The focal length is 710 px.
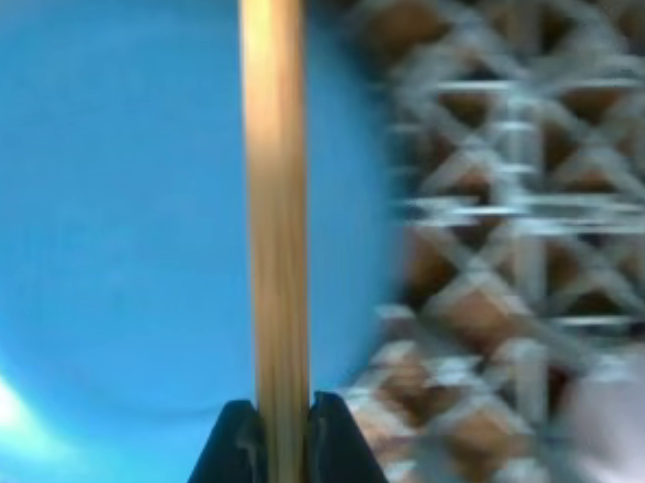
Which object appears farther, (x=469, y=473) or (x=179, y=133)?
(x=469, y=473)

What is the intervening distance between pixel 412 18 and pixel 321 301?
0.150 meters

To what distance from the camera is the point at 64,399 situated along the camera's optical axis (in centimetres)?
19.6

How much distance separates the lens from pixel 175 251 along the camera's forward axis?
0.207 m

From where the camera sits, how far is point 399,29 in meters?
0.315

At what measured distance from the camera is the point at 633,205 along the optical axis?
0.320 m

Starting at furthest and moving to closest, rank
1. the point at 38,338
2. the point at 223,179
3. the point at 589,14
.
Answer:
the point at 589,14, the point at 223,179, the point at 38,338

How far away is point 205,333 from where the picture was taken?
21.3 centimetres

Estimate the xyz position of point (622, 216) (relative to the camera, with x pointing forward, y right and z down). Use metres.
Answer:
(0.321, 0.133, -0.012)

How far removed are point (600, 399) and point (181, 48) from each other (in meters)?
0.215

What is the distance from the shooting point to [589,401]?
0.300 metres

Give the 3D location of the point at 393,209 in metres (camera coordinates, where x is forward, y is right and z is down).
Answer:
(0.255, 0.025, -0.012)

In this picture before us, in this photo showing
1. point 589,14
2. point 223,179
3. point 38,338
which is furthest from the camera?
point 589,14

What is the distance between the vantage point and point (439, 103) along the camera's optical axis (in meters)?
0.318

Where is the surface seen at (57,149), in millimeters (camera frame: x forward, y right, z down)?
(189, -73, -25)

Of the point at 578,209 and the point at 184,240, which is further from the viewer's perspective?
the point at 578,209

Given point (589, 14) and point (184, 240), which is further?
point (589, 14)

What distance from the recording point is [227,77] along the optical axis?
21.1 centimetres

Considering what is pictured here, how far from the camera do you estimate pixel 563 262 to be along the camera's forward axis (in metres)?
0.324

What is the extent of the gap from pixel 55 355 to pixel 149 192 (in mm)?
52

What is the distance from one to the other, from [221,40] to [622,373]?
0.207 meters

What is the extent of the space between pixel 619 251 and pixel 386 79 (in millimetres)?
130

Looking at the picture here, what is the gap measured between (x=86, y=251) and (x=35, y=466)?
0.063 metres
